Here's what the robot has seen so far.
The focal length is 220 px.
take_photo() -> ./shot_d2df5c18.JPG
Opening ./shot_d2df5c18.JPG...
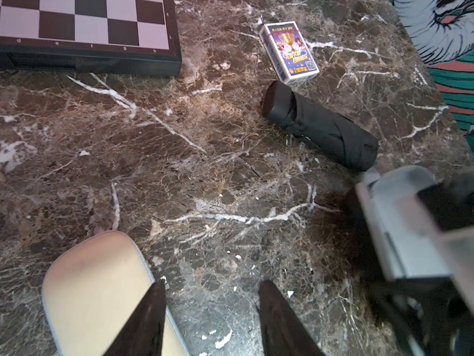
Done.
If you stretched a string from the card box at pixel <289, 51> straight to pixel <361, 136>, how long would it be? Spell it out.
fifteen centimetres

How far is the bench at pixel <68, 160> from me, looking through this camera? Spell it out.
twenty centimetres

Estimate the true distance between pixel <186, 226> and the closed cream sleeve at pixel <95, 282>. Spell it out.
ten centimetres

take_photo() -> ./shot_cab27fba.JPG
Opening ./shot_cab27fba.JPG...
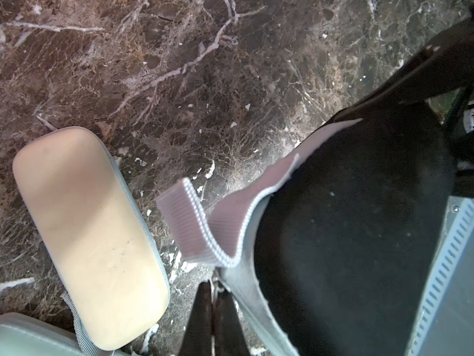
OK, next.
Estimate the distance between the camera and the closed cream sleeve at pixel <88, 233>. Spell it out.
seventeen centimetres

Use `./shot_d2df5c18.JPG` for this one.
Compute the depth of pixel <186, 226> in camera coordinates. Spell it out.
twenty-four centimetres

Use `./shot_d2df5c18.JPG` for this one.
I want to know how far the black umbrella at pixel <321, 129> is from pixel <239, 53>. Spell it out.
sixteen centimetres

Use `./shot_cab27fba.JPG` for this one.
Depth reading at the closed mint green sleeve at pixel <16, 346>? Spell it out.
sixteen centimetres

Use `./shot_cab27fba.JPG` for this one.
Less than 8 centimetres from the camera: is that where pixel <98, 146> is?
no

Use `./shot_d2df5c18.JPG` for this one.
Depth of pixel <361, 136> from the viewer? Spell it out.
thirty-one centimetres

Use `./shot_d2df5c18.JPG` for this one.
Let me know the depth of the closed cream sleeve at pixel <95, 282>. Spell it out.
sixteen centimetres

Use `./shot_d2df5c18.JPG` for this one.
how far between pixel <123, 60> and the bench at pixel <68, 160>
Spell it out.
twelve centimetres

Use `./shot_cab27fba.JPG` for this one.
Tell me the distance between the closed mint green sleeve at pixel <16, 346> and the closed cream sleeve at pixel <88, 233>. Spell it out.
nine centimetres

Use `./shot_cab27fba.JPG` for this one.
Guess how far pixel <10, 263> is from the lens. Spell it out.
nineteen centimetres

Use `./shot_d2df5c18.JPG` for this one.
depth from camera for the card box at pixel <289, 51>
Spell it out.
thirty-four centimetres

